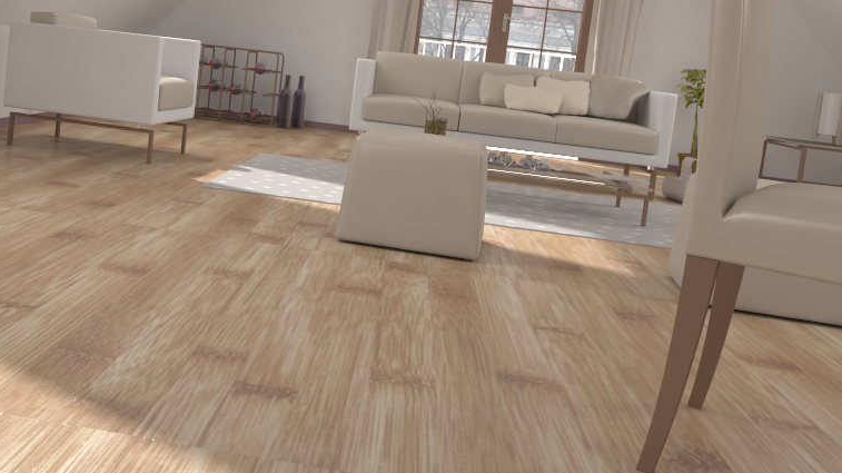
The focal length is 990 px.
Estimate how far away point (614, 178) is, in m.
4.925
